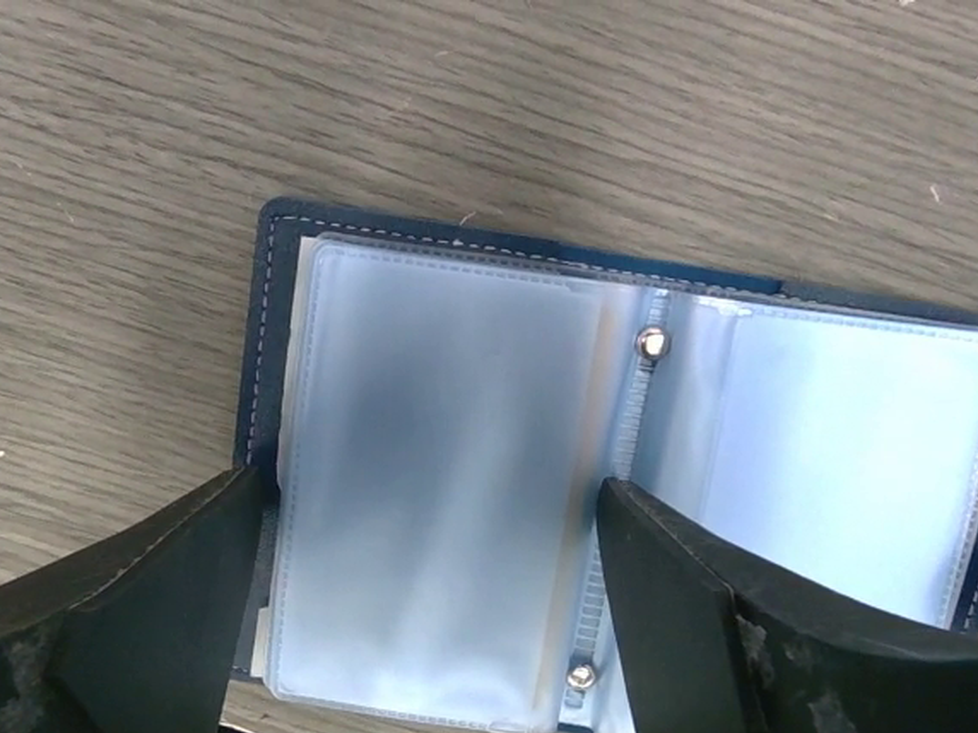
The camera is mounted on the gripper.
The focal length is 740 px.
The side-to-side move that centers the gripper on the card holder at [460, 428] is 0.008 meters right.
